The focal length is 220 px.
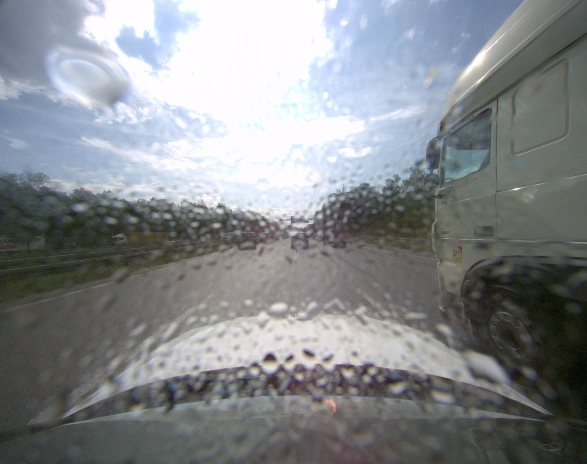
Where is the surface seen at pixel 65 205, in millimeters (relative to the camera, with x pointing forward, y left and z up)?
(58856, 62135, 6699)

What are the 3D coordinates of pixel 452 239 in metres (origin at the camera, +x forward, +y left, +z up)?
(3.07, -2.16, -0.12)

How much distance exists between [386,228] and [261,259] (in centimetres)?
3513

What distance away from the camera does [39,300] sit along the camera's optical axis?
202 inches

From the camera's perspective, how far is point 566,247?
1741 millimetres

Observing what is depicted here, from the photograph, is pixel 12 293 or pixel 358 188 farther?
pixel 358 188

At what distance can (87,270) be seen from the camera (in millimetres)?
8192

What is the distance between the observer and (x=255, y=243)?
2085cm

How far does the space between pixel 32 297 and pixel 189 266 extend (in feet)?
16.6

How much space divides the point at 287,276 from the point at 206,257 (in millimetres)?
8474

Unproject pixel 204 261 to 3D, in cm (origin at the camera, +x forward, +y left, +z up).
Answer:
(1238, 524, -169)

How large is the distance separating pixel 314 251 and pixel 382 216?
38.4m

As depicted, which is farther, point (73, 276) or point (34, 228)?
point (34, 228)

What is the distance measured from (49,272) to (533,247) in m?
10.5

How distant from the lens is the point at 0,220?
40.8 meters

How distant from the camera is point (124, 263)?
9663mm

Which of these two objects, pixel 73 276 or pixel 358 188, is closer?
pixel 73 276

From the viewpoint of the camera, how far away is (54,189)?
186 feet

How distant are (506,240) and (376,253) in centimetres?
1295

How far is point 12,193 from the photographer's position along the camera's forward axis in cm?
4306

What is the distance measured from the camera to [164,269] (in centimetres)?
939

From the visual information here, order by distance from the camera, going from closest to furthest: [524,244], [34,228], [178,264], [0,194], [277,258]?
[524,244], [178,264], [277,258], [34,228], [0,194]

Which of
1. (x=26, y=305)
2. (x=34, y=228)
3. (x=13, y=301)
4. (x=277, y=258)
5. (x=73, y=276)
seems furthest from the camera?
(x=34, y=228)
